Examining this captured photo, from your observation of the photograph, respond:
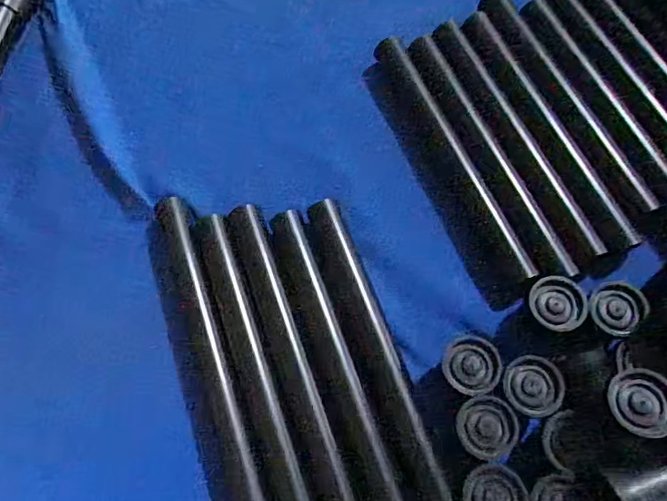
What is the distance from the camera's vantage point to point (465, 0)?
415 millimetres

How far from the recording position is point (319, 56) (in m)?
0.44

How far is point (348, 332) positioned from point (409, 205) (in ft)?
0.37

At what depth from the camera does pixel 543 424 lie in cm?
30.1

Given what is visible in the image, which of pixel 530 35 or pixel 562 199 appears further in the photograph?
pixel 530 35

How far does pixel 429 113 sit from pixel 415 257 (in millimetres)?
112

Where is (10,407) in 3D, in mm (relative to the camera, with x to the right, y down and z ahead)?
(-235, 114, 374)

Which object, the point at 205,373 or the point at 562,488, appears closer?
the point at 562,488

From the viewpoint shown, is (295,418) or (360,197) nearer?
(295,418)

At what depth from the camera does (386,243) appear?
395mm

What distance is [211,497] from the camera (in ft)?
1.06

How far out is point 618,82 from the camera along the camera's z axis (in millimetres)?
398

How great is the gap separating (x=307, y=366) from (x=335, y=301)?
0.05 m

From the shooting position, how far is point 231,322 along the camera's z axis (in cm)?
34.4

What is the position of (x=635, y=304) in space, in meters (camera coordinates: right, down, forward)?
(0.188, 0.034, 0.320)

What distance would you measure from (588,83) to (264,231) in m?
0.27

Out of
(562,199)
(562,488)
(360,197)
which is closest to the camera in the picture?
(562,488)

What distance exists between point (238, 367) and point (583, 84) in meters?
0.33

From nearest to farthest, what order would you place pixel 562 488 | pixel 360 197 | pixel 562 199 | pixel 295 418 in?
pixel 562 488, pixel 295 418, pixel 562 199, pixel 360 197

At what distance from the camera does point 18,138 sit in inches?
16.29

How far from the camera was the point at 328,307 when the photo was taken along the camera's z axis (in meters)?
0.35

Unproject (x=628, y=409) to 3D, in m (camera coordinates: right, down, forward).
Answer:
(0.156, 0.084, 0.273)

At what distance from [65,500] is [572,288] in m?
0.37
